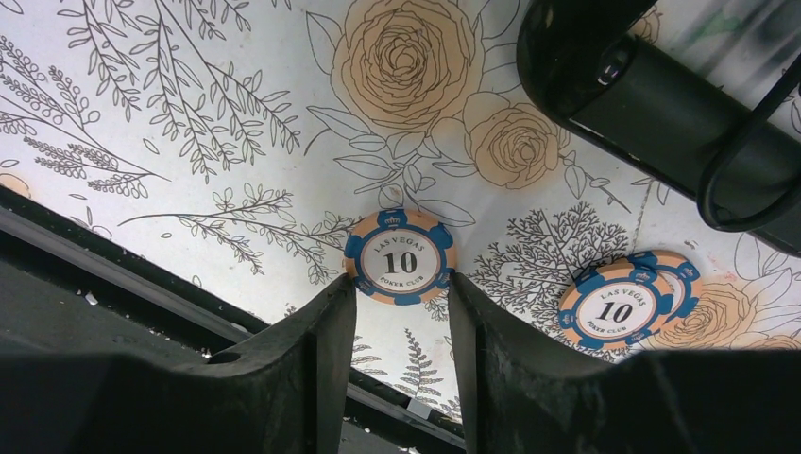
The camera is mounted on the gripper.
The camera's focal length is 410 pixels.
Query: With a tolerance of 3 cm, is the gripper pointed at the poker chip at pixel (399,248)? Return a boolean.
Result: True
